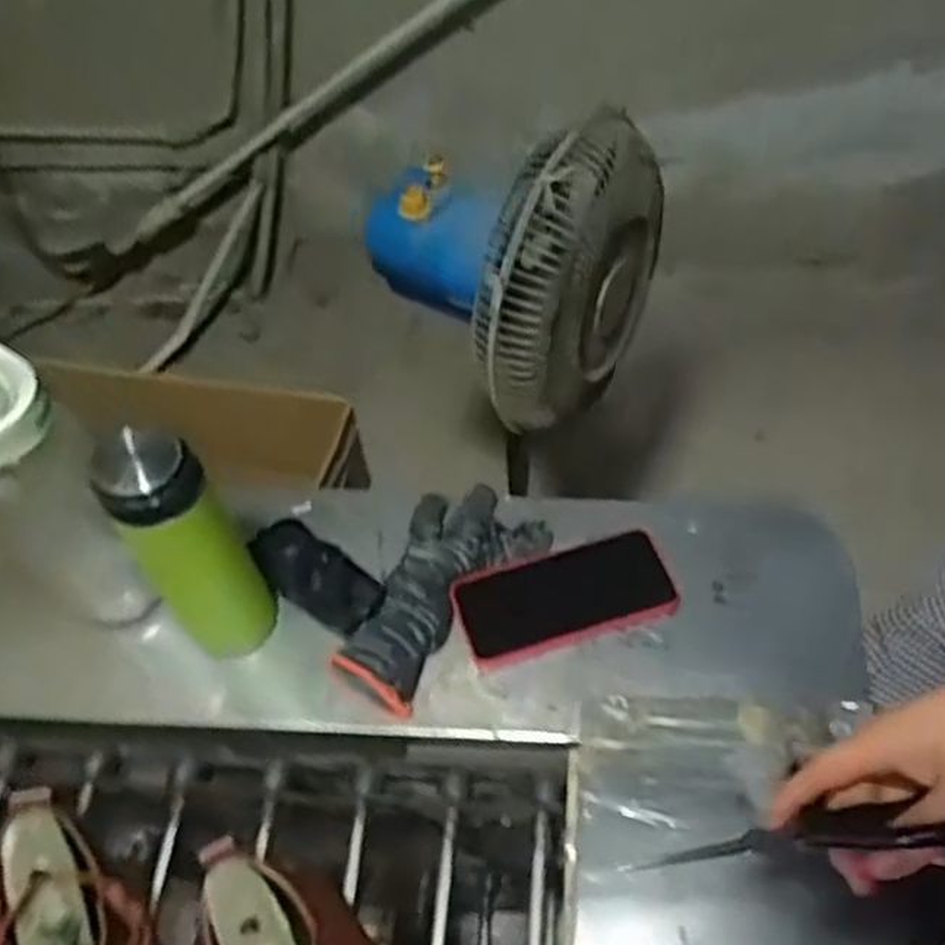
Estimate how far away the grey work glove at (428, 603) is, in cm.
71.6
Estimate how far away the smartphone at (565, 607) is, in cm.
72.8
